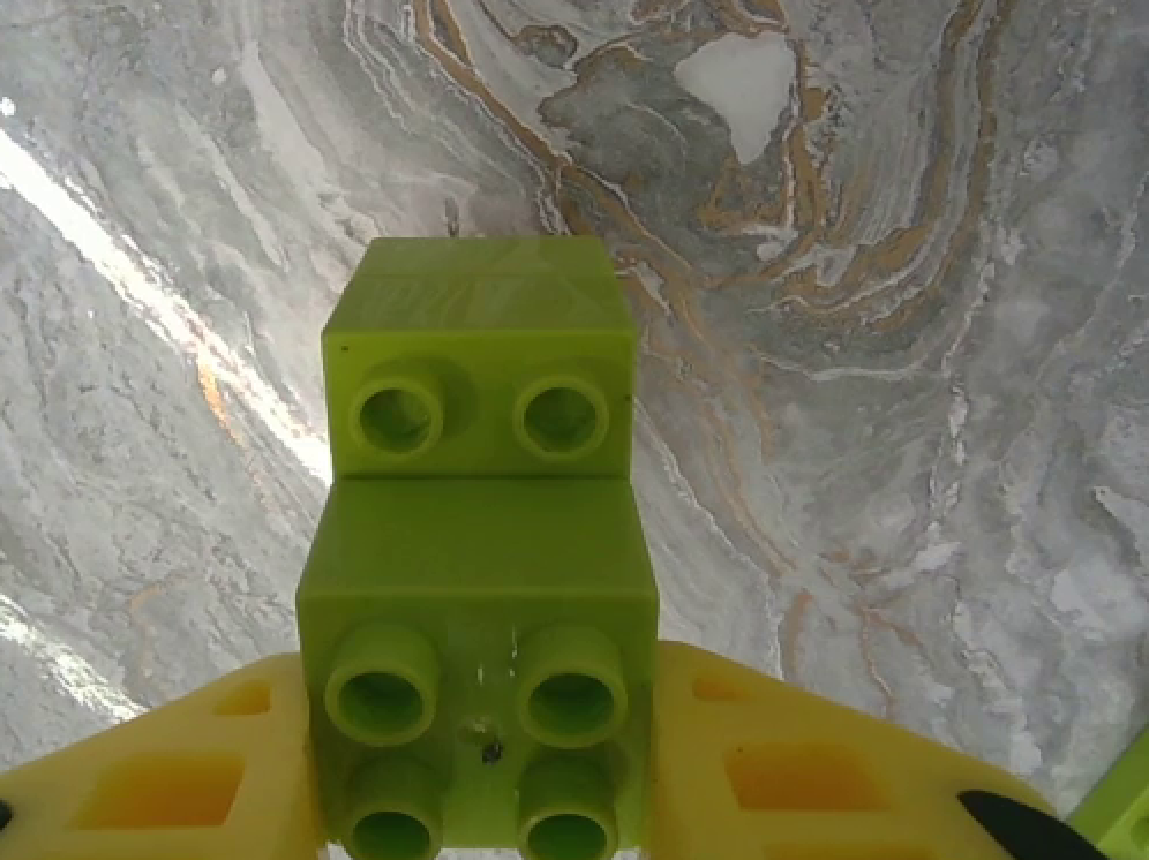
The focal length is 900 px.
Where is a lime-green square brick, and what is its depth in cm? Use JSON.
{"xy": [478, 609], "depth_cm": 8.0}
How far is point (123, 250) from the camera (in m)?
0.167
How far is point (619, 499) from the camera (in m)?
0.091
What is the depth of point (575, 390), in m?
0.090
